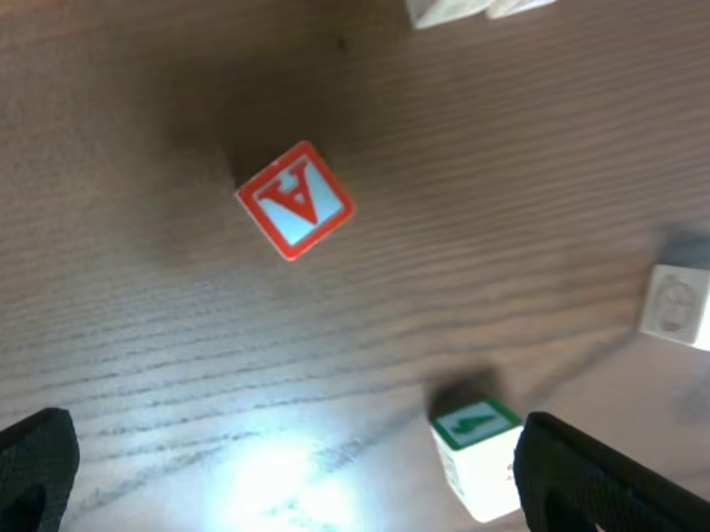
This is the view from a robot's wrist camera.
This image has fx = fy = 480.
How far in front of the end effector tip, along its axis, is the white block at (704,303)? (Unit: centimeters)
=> 8.7
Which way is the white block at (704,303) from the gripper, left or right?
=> right
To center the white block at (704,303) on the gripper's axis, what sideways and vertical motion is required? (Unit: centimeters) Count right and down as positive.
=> [15.9, 2.1]
